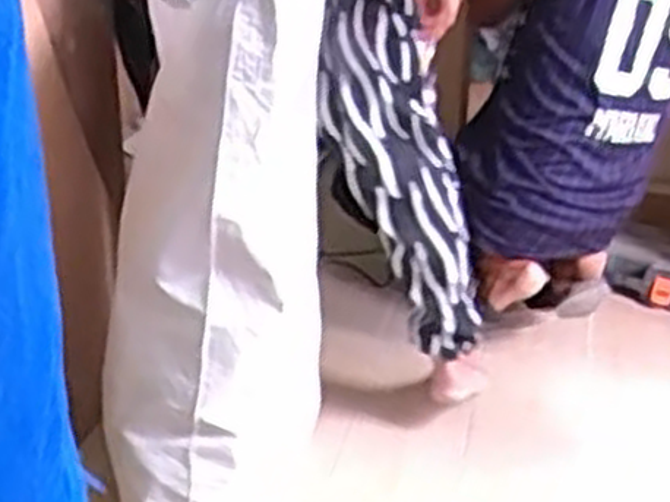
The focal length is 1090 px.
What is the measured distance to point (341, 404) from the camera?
2.03 metres

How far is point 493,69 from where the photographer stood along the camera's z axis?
2909mm

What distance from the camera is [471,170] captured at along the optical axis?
2.21m

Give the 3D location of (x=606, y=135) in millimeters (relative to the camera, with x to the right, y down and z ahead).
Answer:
(497, -211, 2126)

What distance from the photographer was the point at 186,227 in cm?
149.7

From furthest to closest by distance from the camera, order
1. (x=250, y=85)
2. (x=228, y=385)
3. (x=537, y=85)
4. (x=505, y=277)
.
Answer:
(x=505, y=277) → (x=537, y=85) → (x=228, y=385) → (x=250, y=85)

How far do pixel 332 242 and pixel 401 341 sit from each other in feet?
1.37

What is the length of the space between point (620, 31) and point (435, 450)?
82.3 cm

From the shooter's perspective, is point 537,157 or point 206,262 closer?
point 206,262

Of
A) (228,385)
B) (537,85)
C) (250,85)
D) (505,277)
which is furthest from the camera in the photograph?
(505,277)

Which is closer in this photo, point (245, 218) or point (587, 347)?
point (245, 218)

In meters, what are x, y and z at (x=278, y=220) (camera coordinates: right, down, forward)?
(-0.080, -0.042, 1.539)

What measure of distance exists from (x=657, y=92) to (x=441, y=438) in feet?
2.50

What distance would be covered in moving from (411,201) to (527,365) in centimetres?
57.7

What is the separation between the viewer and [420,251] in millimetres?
1881

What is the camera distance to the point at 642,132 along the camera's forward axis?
2192 mm

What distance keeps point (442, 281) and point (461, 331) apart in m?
0.09

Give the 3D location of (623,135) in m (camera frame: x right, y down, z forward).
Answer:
(0.532, -0.211, 2.140)

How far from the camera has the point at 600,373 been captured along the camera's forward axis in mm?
2307

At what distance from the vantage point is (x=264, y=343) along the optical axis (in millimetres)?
1542

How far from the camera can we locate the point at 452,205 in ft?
6.32

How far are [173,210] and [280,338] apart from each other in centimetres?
23.8

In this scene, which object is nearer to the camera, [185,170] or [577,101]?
[185,170]
